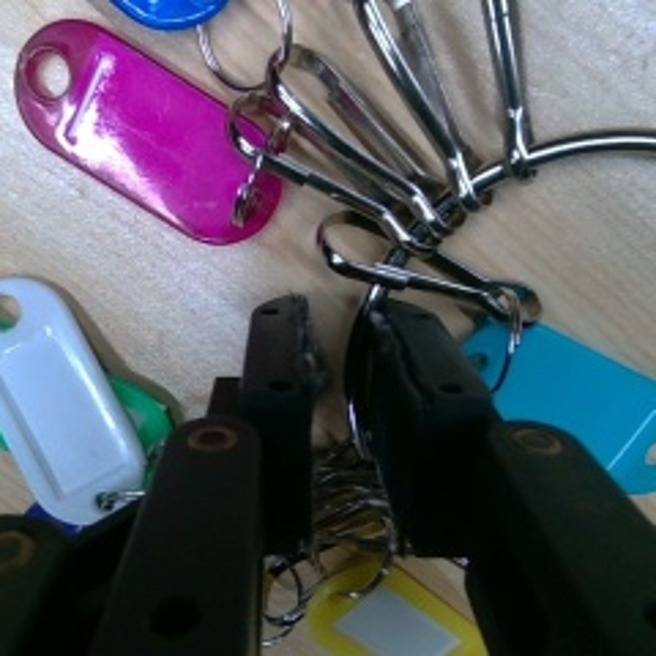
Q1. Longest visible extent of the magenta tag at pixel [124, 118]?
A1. 4.9 cm

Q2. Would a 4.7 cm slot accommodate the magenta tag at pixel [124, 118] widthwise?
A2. yes

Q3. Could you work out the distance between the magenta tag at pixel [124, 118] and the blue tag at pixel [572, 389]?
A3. 8.9 cm

